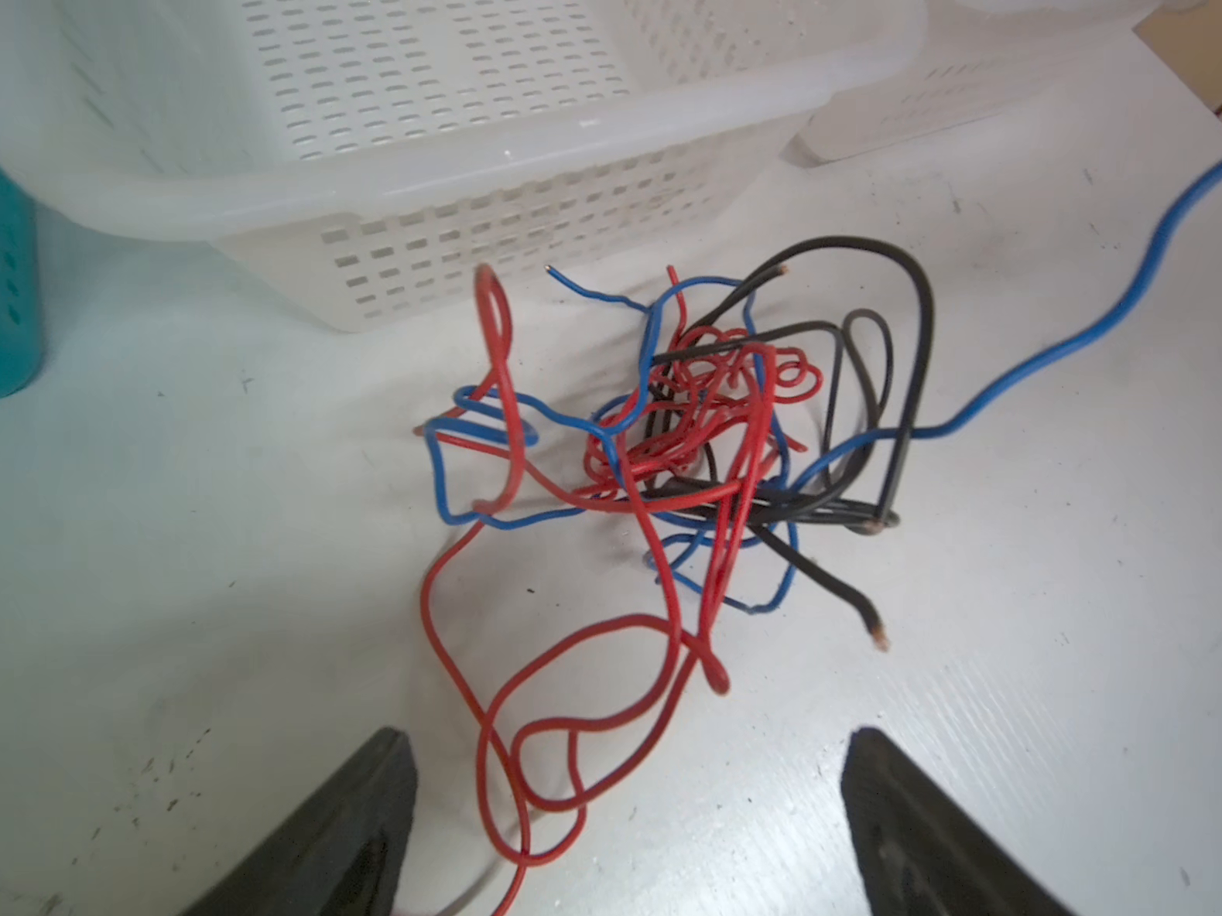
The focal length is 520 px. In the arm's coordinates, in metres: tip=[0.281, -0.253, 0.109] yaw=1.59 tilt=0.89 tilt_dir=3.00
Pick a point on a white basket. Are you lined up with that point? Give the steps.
White basket: at (316, 114)
Going straight down, the gripper lands at: (573, 734)
Offset right in the image ≈ -0.131 m
Offset up in the image ≈ 0.246 m
Image right, in the arm's axes = (cos(yaw), sin(yaw)) = (cos(1.59), sin(1.59)) = (-0.019, 1.000)
Image up, in the arm's axes = (-sin(yaw), cos(yaw)) = (-1.000, -0.019)
Move = offset right * image right + offset up * image up = -0.131 * (-0.019, 1.000) + 0.246 * (-1.000, -0.019) = (-0.244, -0.136) m
Target = tip + move = (0.281, -0.253) + (-0.244, -0.136) = (0.037, -0.389) m
Length of the move = sqrt((-0.244)^2 + (-0.136)^2) = 0.279 m
Lined up (within 0.02 m)? 0.279 >= 0.02, so no
